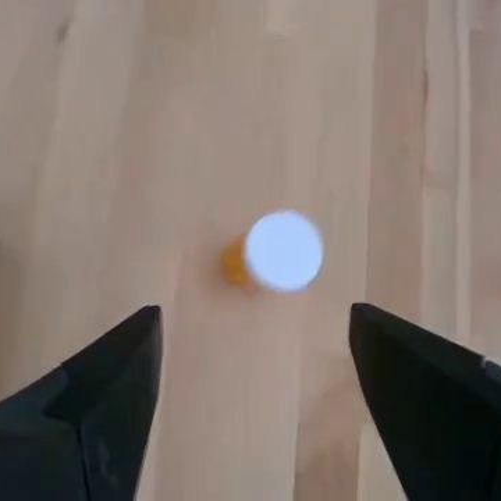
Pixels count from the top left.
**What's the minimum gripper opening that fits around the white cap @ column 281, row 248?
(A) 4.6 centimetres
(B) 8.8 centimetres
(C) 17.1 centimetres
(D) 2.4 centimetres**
A

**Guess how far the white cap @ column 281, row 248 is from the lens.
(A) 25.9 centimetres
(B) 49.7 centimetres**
A

